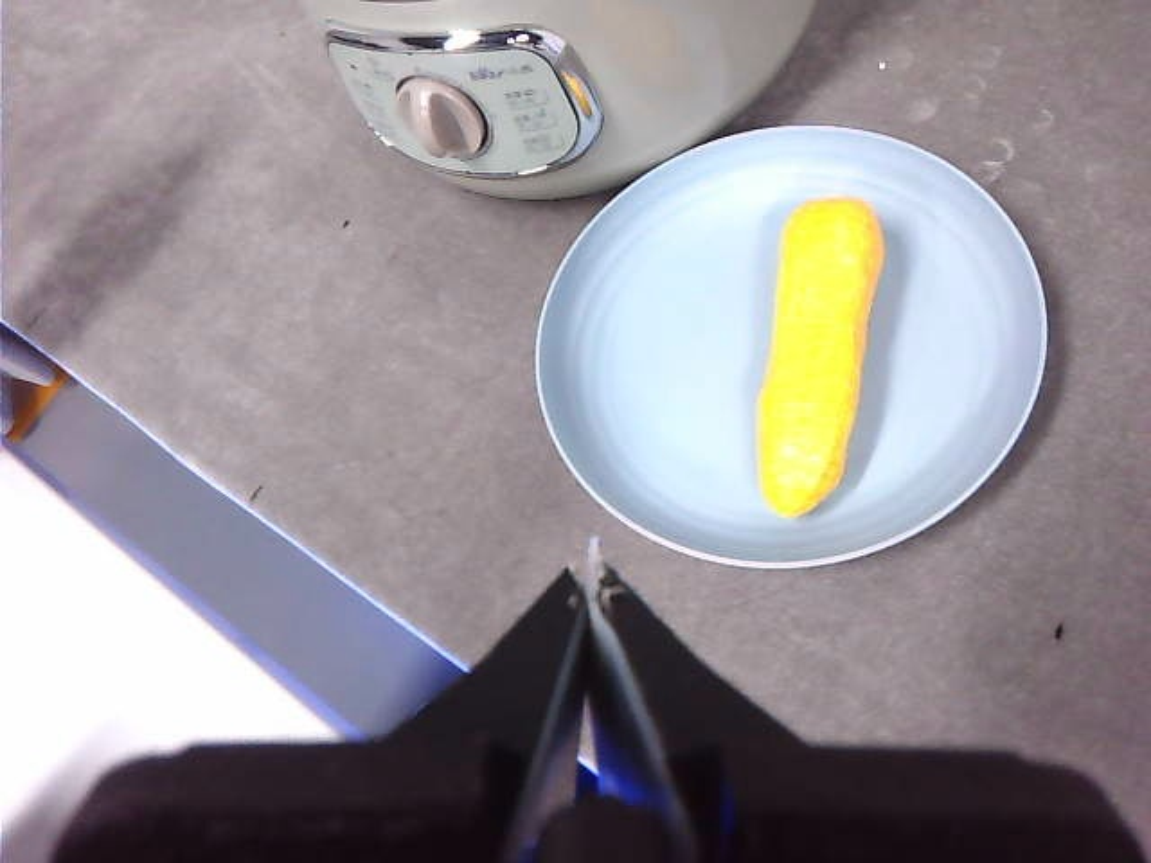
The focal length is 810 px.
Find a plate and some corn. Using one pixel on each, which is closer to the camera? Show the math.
Plate: at (632, 358), depth ≈ 35.9 cm
Corn: at (817, 355), depth ≈ 30.4 cm
Compare the depths: 30.4 < 35.9
Closer to the camera: corn
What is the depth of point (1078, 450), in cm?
29.9
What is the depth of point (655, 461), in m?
0.338
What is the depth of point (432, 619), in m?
0.345
